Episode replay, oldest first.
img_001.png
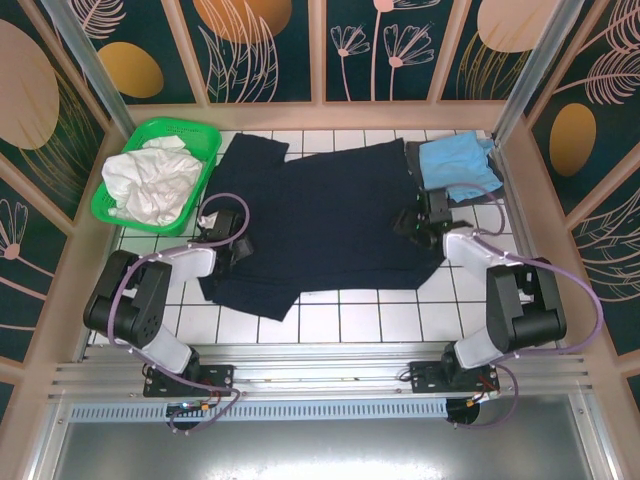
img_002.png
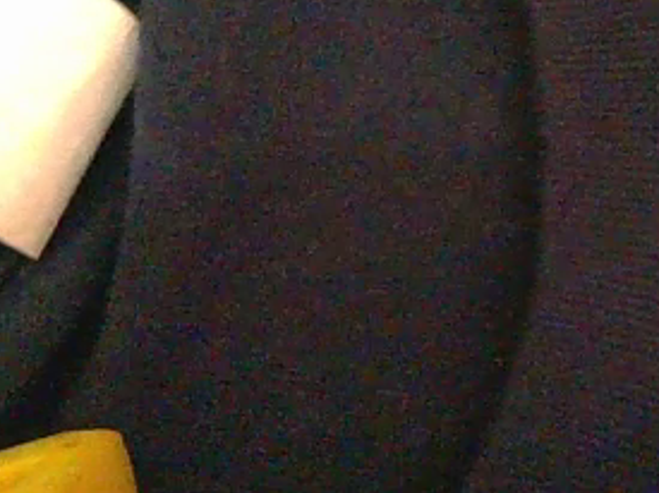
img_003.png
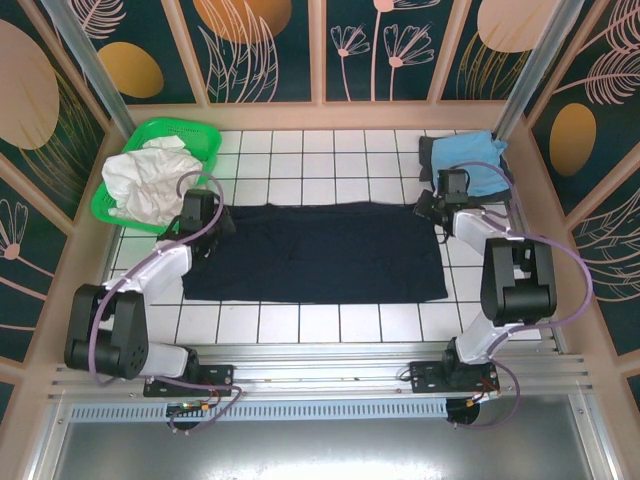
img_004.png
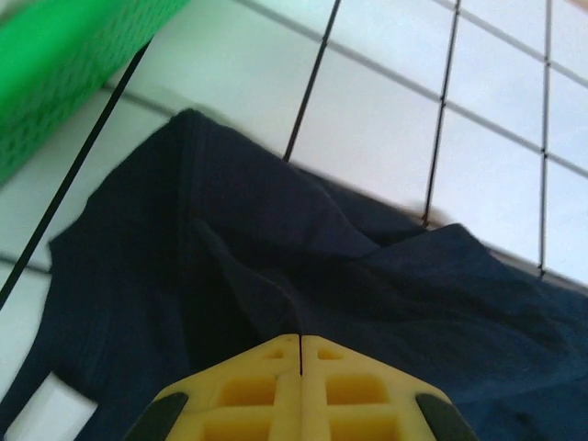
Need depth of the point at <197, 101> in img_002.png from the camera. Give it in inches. 3.9 inches
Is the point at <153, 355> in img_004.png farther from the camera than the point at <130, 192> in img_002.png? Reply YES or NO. YES
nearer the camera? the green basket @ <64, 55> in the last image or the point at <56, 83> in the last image the green basket @ <64, 55> in the last image
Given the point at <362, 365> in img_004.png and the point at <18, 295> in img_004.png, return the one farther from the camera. the point at <18, 295> in img_004.png
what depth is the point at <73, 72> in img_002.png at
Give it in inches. 3.7 inches
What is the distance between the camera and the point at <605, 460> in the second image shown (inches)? 4.0 inches
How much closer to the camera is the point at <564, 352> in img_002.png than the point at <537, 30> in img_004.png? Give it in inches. 9.1 inches
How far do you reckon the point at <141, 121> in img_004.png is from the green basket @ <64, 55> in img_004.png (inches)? 3.8 inches
